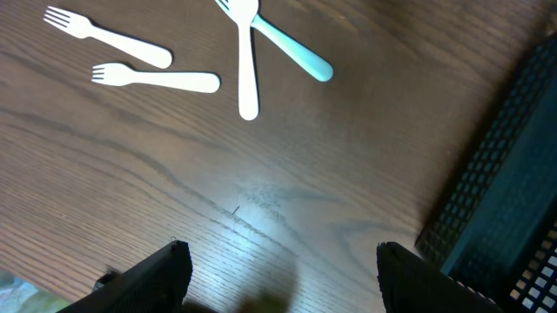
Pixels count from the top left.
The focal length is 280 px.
The correct sideways move for the gripper to line up with the white utensil located at (72,23) is to the left.
The correct sideways move for the gripper to line up with the white handle located at (153,55) is to the left.
